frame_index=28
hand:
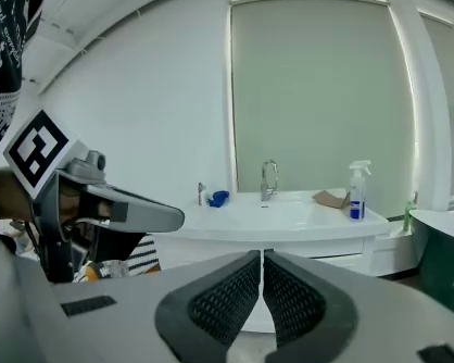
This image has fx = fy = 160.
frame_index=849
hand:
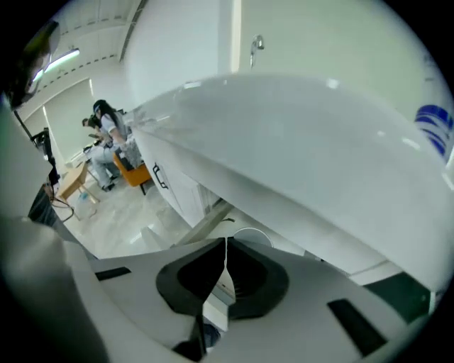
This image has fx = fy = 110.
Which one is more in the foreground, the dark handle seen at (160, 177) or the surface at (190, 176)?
surface at (190, 176)
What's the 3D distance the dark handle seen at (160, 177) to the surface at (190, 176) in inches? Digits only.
12.2
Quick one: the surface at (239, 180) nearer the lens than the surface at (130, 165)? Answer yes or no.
yes
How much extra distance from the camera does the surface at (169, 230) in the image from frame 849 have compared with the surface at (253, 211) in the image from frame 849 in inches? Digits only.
24.1
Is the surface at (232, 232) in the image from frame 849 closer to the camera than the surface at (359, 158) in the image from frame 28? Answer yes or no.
yes
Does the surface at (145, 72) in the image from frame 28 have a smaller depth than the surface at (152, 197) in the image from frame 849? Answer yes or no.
no
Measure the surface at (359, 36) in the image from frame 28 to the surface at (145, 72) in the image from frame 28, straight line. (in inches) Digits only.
75.8
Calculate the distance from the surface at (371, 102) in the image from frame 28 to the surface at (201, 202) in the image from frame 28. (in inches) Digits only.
58.9
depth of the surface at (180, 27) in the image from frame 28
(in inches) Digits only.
43.6
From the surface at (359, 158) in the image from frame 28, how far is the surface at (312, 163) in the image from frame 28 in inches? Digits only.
15.6
